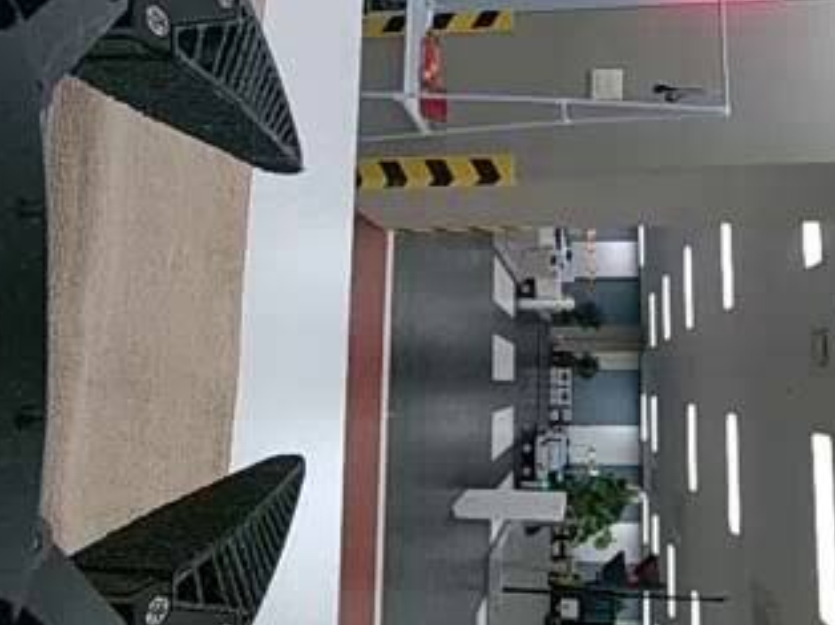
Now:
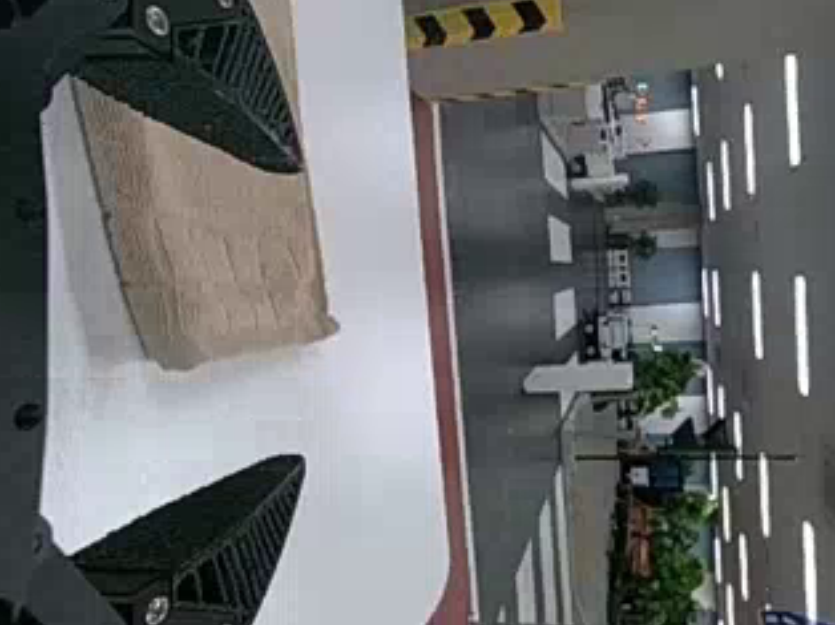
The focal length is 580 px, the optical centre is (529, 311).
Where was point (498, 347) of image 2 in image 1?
[429, 468]
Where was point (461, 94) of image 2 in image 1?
[416, 226]
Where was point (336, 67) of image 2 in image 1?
[278, 310]
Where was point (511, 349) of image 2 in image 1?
[443, 471]
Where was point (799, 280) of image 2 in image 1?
[731, 418]
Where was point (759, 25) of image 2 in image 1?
[692, 200]
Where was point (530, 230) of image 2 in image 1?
[474, 349]
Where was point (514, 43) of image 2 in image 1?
[470, 192]
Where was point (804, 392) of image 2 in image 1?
[735, 531]
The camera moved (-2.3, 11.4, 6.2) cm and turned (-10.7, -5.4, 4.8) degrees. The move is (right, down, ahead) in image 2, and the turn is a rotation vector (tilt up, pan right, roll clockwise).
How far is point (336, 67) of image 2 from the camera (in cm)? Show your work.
Match in image 1: (278, 310)
Lens distortion: small
Corrected for the turn = (278, 310) rotated by (10.7, 5.4, -4.8) degrees = (334, 221)
Disparity in y = 221 - 67 = 154 px
Pixels from centre = 221 - 311 = -90 px
Depth = (focal length * move down - pixels from centre * move ahead) / disparity = (580 * 11.4 - (-90) * 6.2) / 154 = (6612 - (-558)) / 154 = 7170 / 154 = 46.6 cm
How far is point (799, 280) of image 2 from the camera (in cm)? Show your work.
Match in image 1: (731, 418)
Lens distortion: small
Corrected for the turn = (731, 418) rotated by (10.7, 5.4, -4.8) degrees = (795, 291)
Disparity in y = 291 - 280 = 11 px
Pixels from centre = 291 - 311 = -20 px
Depth = (focal length * move down - pixels from centre * move ahead) / disparity = (580 * 11.4 - (-20) * 6.2) / 11 = (6612 - (-124)) / 11 = 6736 / 11 = 612.4 cm
